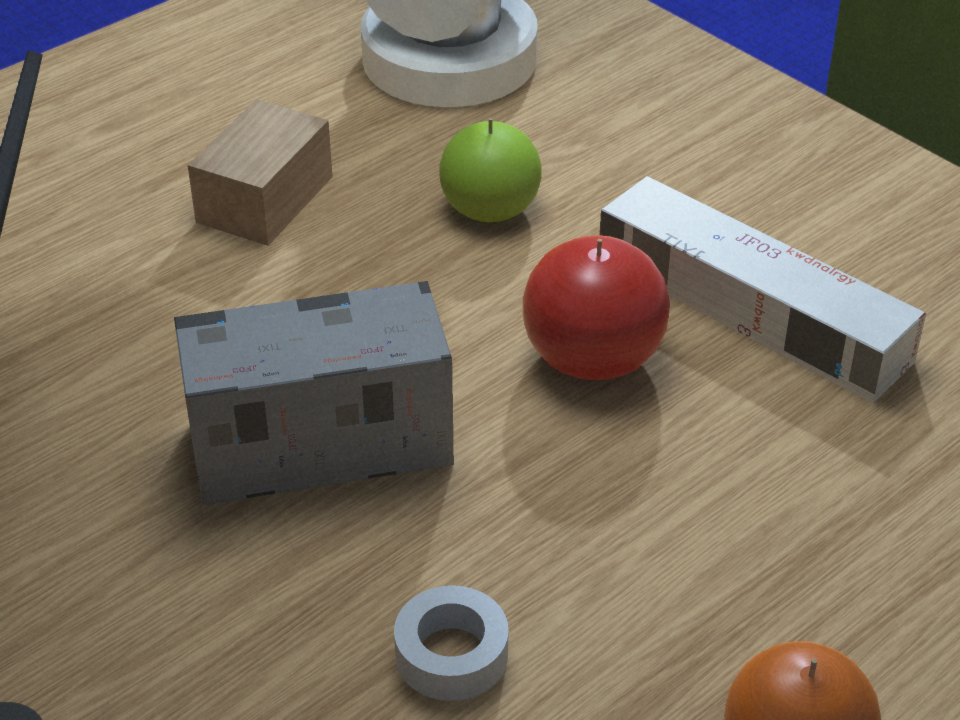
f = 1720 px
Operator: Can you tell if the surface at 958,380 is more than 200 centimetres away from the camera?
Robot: no
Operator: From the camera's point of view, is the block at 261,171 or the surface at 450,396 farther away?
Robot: the block at 261,171
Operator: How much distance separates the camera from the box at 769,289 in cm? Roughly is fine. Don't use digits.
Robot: ninety-seven centimetres
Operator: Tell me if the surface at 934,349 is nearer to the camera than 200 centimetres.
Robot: yes
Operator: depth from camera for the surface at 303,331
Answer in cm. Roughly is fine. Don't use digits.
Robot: eighty-eight centimetres
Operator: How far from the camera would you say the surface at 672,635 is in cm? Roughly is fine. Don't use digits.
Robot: eighty-four centimetres
